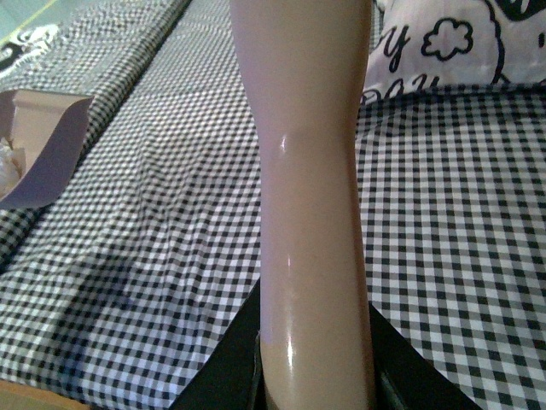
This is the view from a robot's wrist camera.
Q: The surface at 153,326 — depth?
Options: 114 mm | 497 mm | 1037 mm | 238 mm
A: 497 mm
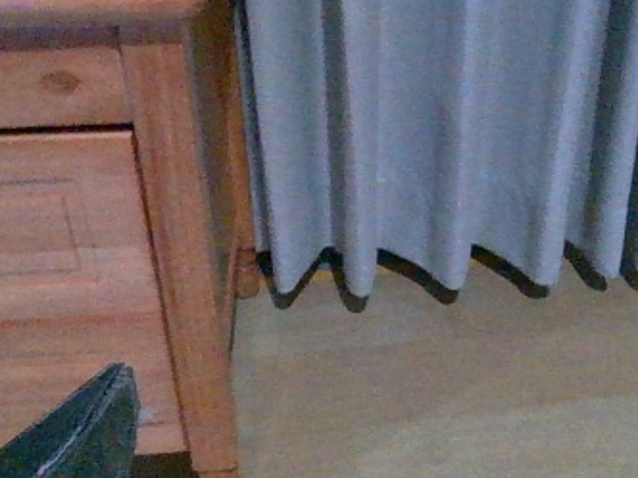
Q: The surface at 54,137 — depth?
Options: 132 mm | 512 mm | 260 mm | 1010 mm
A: 512 mm
